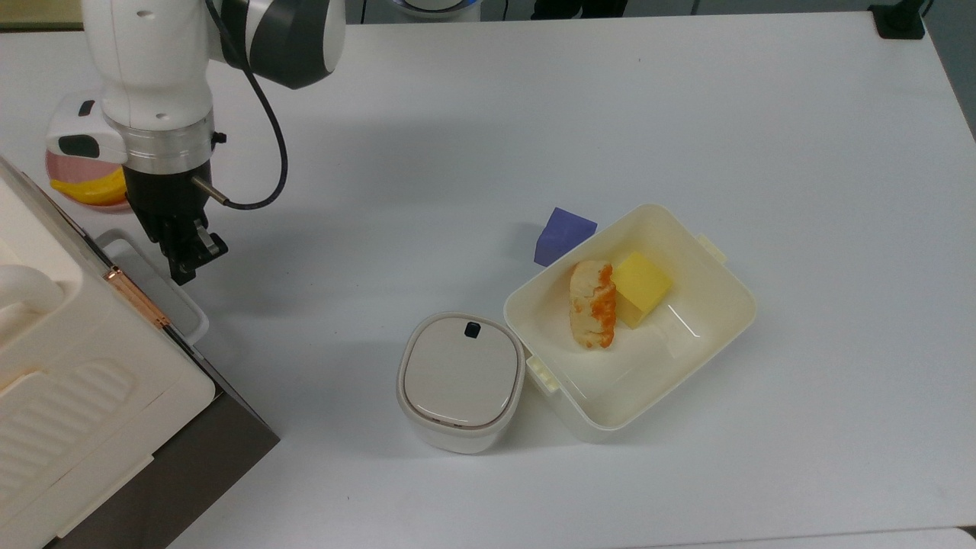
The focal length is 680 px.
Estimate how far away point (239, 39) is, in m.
0.567
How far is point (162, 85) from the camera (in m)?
0.520
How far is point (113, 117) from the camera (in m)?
0.546
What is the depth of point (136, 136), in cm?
55.0
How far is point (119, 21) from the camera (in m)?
0.480
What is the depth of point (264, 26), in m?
0.558
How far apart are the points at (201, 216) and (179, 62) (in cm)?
17.4
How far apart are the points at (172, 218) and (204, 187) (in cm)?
5.4
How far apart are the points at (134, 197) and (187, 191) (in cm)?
4.9
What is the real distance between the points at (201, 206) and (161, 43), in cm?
18.0
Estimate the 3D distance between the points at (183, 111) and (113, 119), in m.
0.055
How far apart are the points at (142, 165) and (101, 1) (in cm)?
14.1
